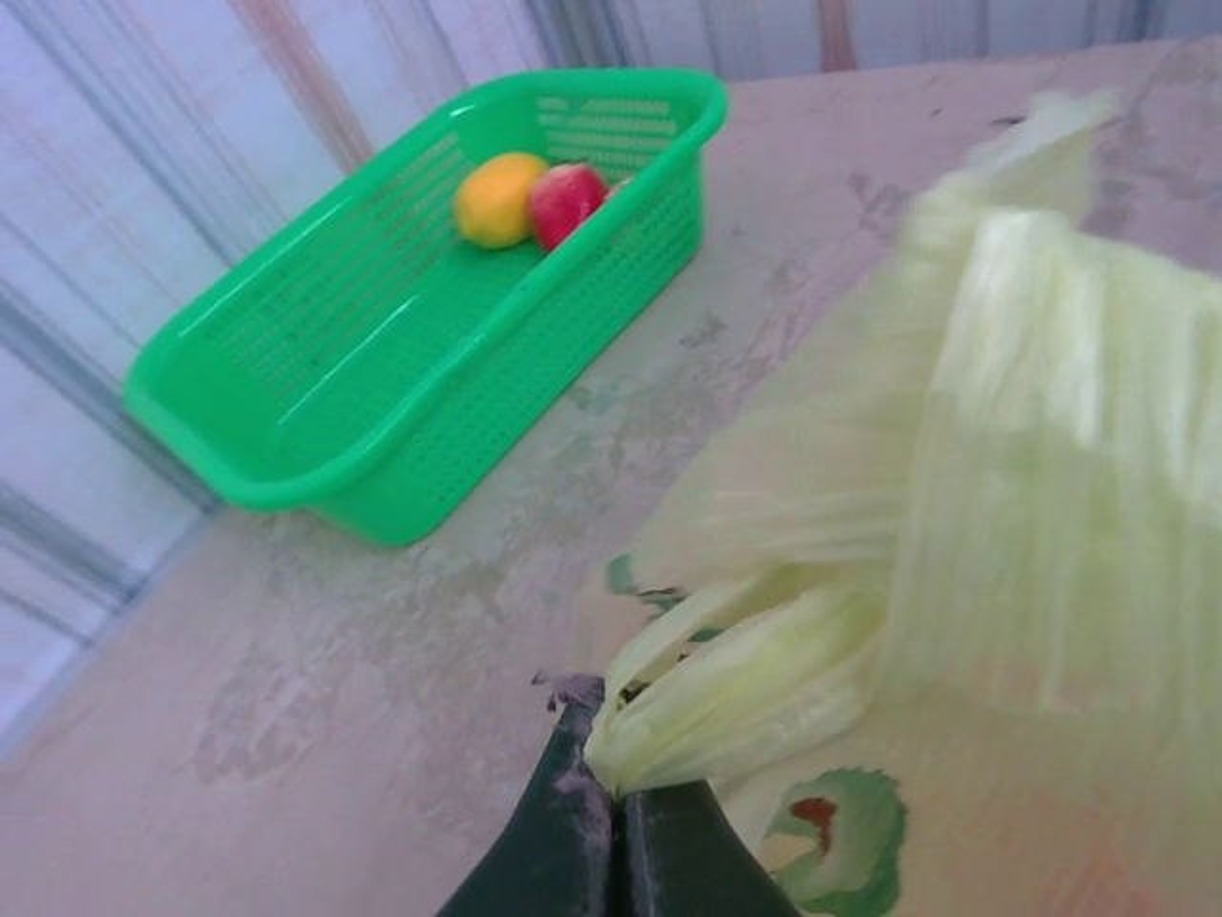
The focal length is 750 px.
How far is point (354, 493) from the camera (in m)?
0.354
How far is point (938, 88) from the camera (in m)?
0.545
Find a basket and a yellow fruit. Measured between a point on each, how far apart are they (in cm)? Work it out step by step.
Basket: at (367, 363), depth ≈ 55.2 cm
Yellow fruit: at (489, 201), depth ≈ 55.4 cm
Gap across the image ≈ 15.1 cm
Depth gap = 55.4 − 55.2 = 0.2 cm
Straight-line distance = √(gap across the image² + depth gap²) = √(15.1² + 0.2²) = 15.1 cm
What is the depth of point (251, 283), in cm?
51.0
